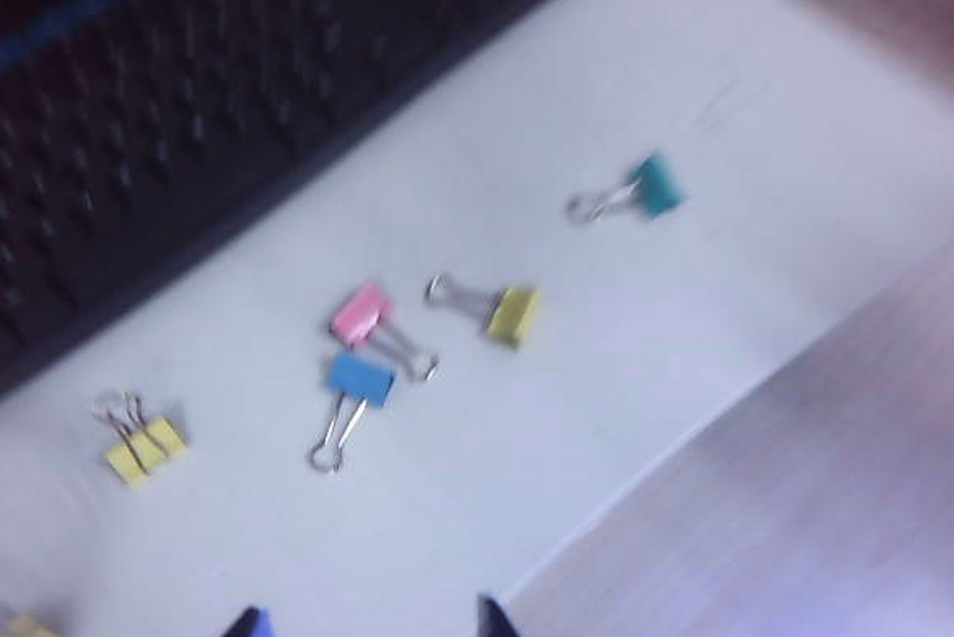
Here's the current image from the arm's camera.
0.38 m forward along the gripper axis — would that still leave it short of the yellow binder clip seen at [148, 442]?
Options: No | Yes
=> No
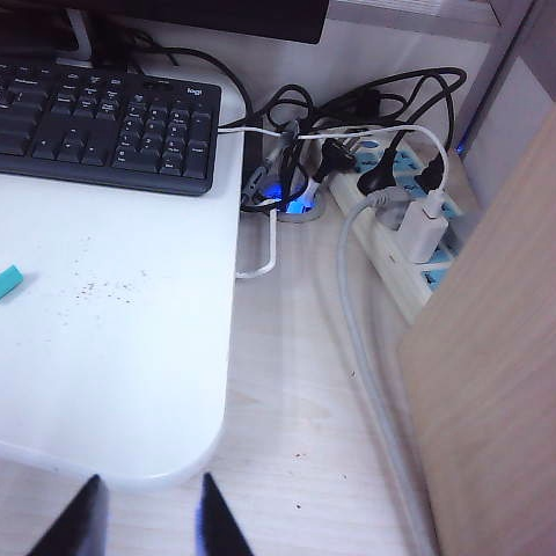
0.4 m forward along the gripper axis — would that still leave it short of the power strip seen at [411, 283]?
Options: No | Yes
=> No
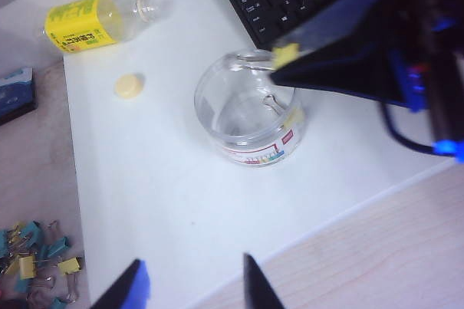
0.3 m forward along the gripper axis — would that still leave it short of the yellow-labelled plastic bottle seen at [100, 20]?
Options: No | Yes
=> Yes
